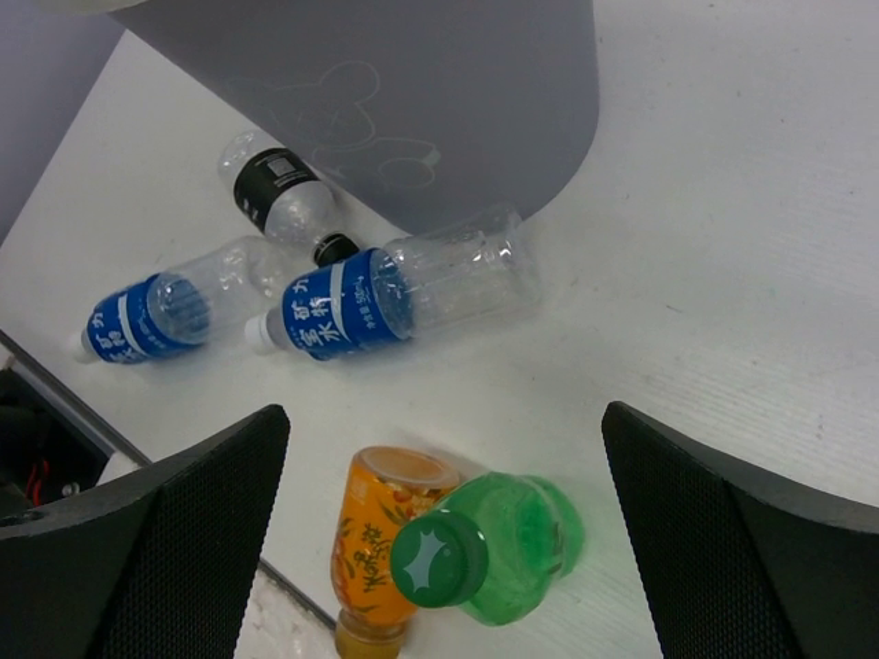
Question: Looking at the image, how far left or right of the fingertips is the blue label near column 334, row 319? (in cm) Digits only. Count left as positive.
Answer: +7.2

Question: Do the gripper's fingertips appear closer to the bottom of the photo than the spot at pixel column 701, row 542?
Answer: no

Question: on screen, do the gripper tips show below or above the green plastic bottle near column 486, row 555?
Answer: above

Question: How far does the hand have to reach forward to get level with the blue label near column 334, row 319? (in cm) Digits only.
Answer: 14.5

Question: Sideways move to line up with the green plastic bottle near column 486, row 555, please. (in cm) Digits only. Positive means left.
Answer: -1.4

